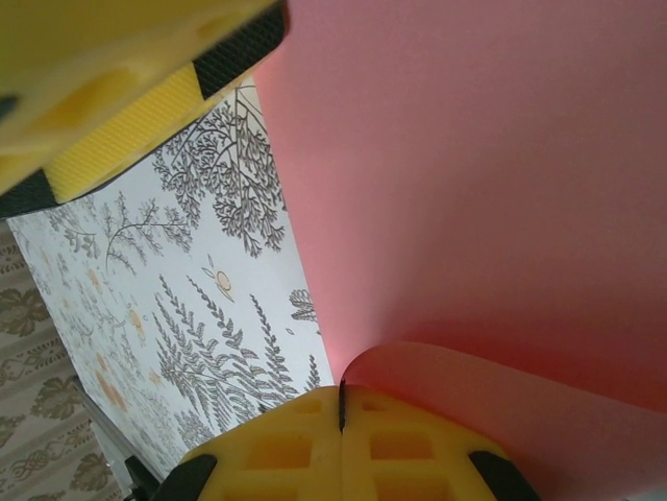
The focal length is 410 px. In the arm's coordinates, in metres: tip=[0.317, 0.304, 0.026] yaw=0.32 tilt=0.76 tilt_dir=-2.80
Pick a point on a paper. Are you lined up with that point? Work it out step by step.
Paper: pixel (469, 157)
Where the gripper would land if lowered vertically: (357, 392)
Gap right in the image ≈ 0.017 m
Gap up in the image ≈ 0.058 m
Image right, in the arm's axes = (cos(yaw), sin(yaw)) = (cos(0.32), sin(0.32)) = (0.949, 0.315)
Image up, in the arm's axes = (-sin(yaw), cos(yaw)) = (-0.315, 0.949)
Move = gap right · image right + gap up · image up = 0.017 · (0.949, 0.315) + 0.058 · (-0.315, 0.949) = (-0.002, 0.060) m
Target = tip + move = (0.317, 0.304) + (-0.002, 0.060) = (0.315, 0.364) m
Length of the move = √((-0.002)² + 0.060²) = 0.060 m
Lined up (within 0.02 m)? 0.060 ≥ 0.02, so no
